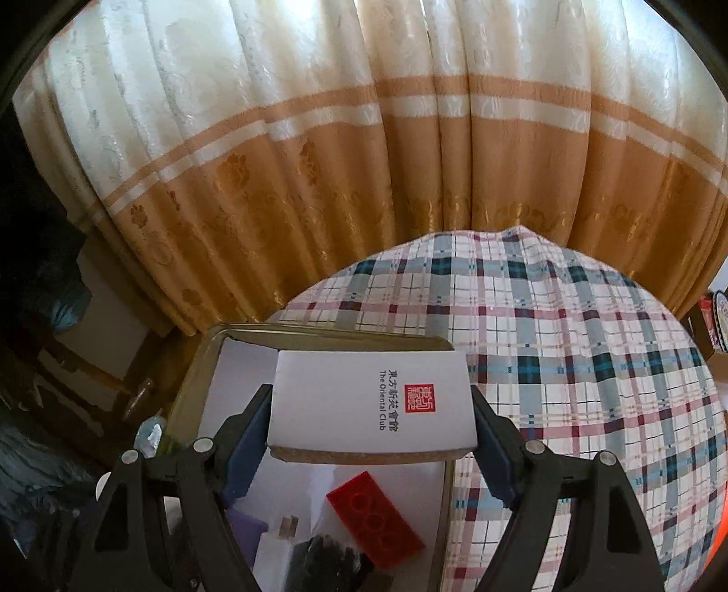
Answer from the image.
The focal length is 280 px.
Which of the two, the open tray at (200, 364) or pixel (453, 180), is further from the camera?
Pixel (453, 180).

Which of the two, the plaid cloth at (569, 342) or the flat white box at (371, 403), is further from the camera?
The plaid cloth.

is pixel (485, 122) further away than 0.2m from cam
Yes.

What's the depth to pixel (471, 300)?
24.3cm.

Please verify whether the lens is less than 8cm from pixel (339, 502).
No.

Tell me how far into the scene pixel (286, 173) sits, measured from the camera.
42.6cm.

